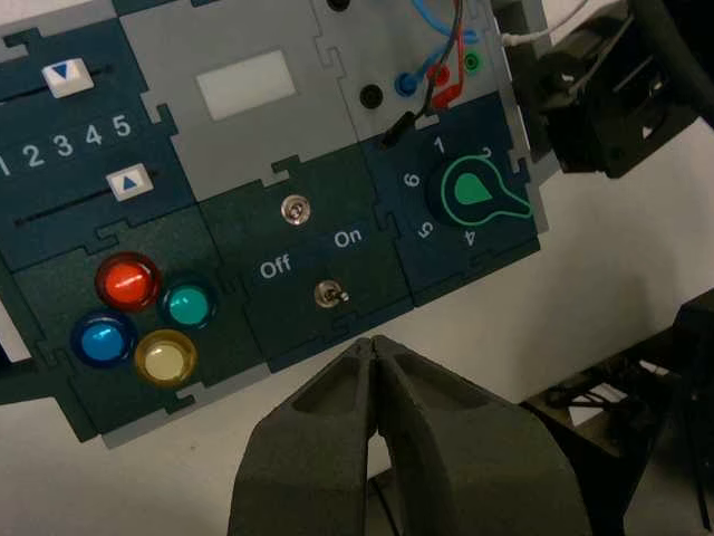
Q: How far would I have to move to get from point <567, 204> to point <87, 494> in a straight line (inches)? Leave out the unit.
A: 18.0
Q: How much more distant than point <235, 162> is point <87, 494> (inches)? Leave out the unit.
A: 3.2
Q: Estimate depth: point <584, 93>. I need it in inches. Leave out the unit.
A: 7.9
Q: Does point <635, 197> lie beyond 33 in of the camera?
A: no
